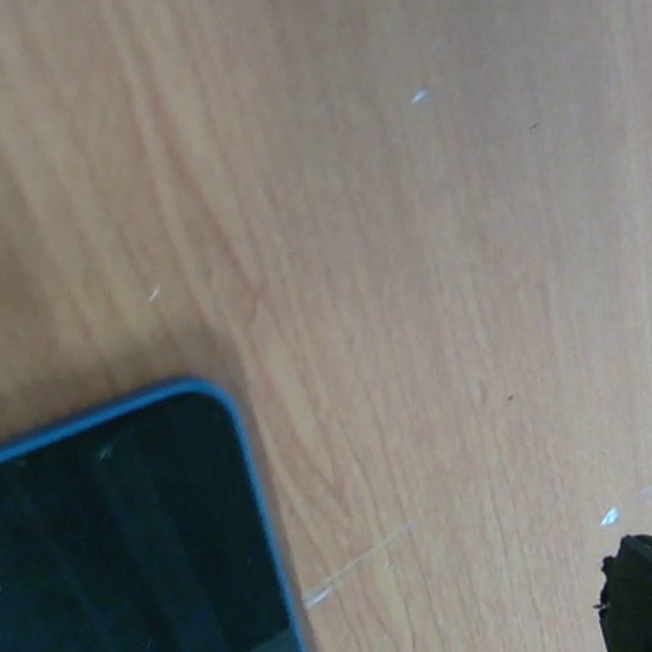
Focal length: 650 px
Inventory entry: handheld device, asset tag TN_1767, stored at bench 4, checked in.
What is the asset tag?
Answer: TN_1767
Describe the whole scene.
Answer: A dark-screened device with a blue edge, which looks like a phone, lies at the lower left on a wood-grain surface. The surface has a few pale scuffs and small dark specks. A dark, rough-edged shape shows at the lower right edge.
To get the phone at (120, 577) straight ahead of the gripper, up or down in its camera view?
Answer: down
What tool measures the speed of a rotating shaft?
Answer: A tachometer
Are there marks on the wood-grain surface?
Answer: Yes, there are several pale scuffs and scratches on it.
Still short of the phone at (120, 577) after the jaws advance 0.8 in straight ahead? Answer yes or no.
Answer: yes
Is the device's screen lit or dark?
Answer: The screen is dark.
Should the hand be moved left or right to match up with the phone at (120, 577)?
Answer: left
